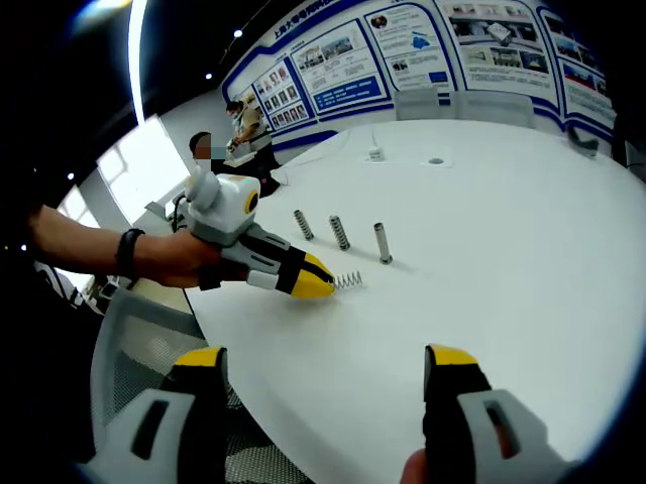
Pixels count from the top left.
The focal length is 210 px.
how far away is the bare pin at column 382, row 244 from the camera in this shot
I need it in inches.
The bare pin at column 382, row 244 sits about 10.0 in away.
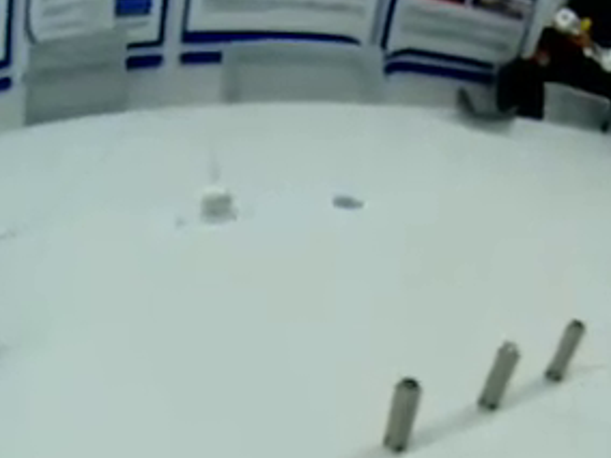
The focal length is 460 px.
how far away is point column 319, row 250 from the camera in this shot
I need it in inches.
Point column 319, row 250 sits about 18.6 in away.
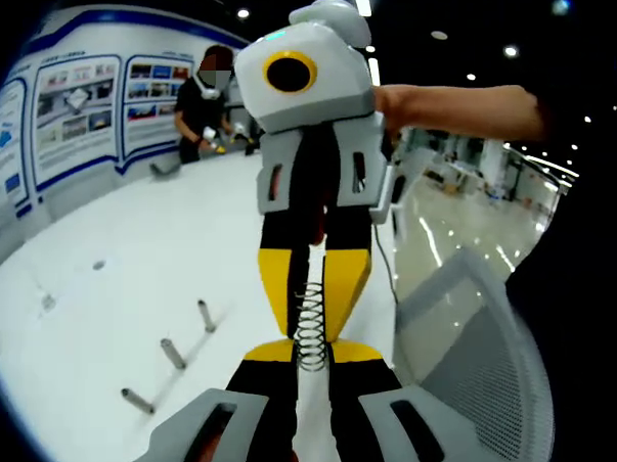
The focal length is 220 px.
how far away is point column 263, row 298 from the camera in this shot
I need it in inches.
Point column 263, row 298 sits about 13.1 in away.
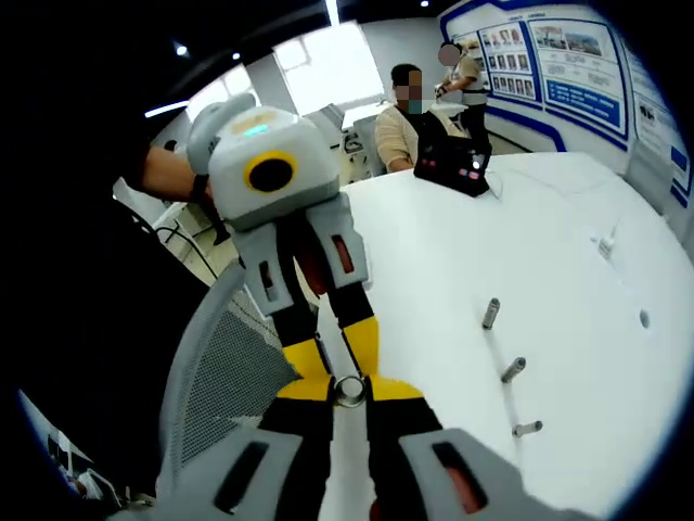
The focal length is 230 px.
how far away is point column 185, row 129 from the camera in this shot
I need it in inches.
Point column 185, row 129 sits about 119.6 in away.
